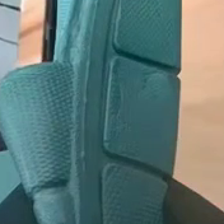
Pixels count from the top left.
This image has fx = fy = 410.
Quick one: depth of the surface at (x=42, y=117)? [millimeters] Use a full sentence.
In camera coordinates, the surface at (x=42, y=117) has a depth of 83 millimeters.
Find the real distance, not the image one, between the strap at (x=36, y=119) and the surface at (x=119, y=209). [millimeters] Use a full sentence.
Taking depth into account, the strap at (x=36, y=119) and the surface at (x=119, y=209) are 24 millimeters apart.
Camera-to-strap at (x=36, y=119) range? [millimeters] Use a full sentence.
The strap at (x=36, y=119) lies at roughly 83 millimeters from the camera.
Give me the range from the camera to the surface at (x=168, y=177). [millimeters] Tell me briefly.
The surface at (x=168, y=177) sits 88 millimeters from the camera.
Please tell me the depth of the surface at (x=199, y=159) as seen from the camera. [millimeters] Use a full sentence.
The range from the camera to the surface at (x=199, y=159) is 266 millimeters.
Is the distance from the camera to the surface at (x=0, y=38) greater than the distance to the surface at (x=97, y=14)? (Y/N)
Y
